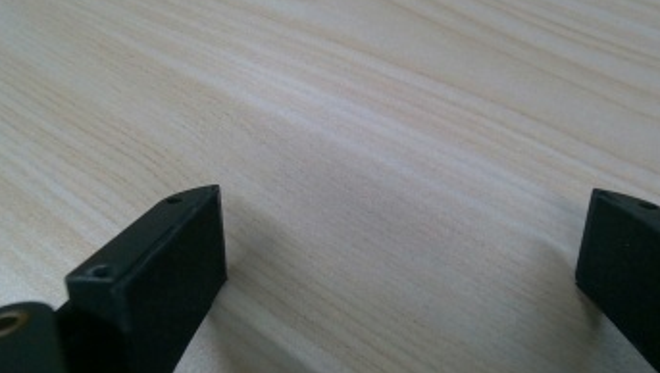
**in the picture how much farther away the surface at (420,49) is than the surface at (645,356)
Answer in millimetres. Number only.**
67

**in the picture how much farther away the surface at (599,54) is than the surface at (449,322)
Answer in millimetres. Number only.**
34

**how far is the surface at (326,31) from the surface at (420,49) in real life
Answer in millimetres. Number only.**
32

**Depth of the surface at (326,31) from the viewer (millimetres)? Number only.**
138

